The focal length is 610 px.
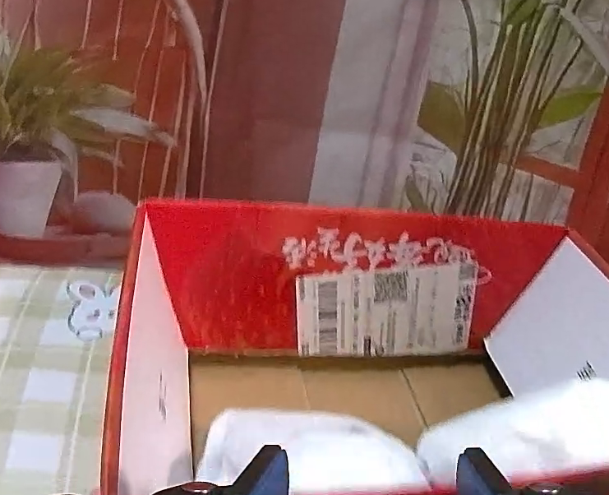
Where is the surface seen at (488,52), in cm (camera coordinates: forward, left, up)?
(56.7, -17.7, 19.7)

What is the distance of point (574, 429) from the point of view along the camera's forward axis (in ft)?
0.855

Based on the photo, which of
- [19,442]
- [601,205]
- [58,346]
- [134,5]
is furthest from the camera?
[601,205]

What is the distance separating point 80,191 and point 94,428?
31.7cm

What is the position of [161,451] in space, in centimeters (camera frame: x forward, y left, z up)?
(27.0, 6.8, -9.3)

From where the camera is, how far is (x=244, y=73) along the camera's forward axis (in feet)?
1.883

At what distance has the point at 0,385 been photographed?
15.52 inches

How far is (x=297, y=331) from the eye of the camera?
0.432 metres

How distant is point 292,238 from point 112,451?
8.78 inches

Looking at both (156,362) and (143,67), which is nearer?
(156,362)

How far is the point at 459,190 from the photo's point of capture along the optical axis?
0.638 m

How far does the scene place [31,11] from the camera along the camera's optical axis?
0.527 meters

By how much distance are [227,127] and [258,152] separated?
0.042 m

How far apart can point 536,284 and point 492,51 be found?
257mm

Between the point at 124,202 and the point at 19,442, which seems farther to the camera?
the point at 124,202

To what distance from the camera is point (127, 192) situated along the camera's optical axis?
62.5cm

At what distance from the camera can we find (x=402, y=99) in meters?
0.593

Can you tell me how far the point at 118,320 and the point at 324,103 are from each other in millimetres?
378

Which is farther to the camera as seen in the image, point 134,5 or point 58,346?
point 134,5

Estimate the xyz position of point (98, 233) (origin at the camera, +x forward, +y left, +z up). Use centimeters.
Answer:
(64.3, 22.5, 1.8)

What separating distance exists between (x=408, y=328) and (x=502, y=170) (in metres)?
0.267

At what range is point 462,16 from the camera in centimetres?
55.1

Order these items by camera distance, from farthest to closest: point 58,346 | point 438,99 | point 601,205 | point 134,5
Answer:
point 601,205 → point 438,99 → point 134,5 → point 58,346
